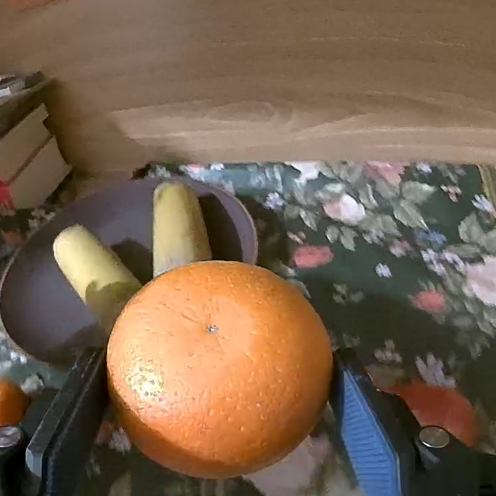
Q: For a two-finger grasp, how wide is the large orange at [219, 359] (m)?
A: 0.058 m
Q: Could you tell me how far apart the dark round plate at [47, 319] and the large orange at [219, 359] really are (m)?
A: 0.213 m
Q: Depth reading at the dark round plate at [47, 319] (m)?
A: 0.270 m
